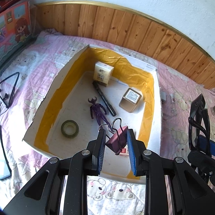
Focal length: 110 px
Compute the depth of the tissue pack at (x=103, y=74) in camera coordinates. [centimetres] 31.9 cm
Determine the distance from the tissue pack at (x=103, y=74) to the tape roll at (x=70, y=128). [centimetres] 18.6 cm
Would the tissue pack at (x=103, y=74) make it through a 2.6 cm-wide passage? no
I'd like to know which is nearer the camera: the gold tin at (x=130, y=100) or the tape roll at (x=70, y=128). the tape roll
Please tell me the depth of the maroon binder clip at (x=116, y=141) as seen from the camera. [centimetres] 12.1 cm
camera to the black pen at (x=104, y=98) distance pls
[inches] 12.7 in
